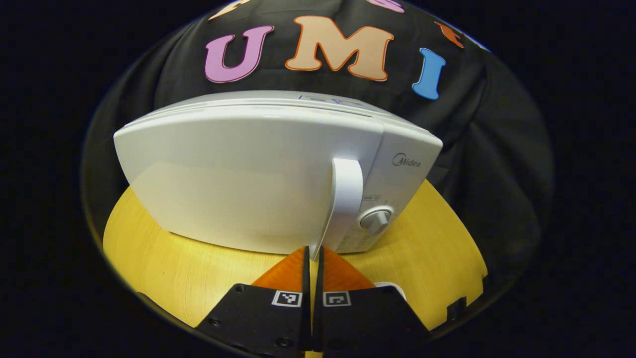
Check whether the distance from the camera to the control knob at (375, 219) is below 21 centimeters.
Yes.
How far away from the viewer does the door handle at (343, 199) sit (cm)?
10.0
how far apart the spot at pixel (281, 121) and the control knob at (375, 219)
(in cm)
14.0
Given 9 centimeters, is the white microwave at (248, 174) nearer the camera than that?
No.
